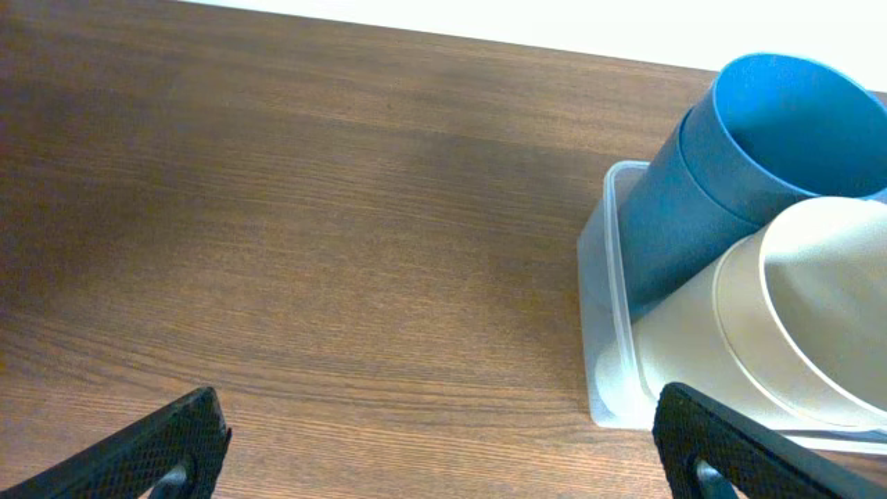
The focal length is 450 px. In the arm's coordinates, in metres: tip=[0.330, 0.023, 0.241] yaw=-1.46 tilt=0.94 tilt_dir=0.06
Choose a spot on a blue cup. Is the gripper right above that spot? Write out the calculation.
Blue cup: at (783, 136)
Where the gripper would land: (419, 462)
Gap right in the image: about 0.208 m
Gap up in the image: about 0.169 m
Image right, in the arm's axes = (cos(yaw), sin(yaw)) = (cos(-1.46), sin(-1.46)) = (0.111, -0.994)
Image up, in the arm's axes = (-sin(yaw), cos(yaw)) = (0.994, 0.111)
Move = gap right * image right + gap up * image up = 0.208 * (0.111, -0.994) + 0.169 * (0.994, 0.111) = (0.191, -0.188) m
New position = tip + move = (0.330, 0.023) + (0.191, -0.188) = (0.521, -0.165) m
Length of the move = sqrt(0.191^2 + (-0.188)^2) = 0.268 m
Lined up (within 0.02 m)? 0.268 >= 0.02, so no
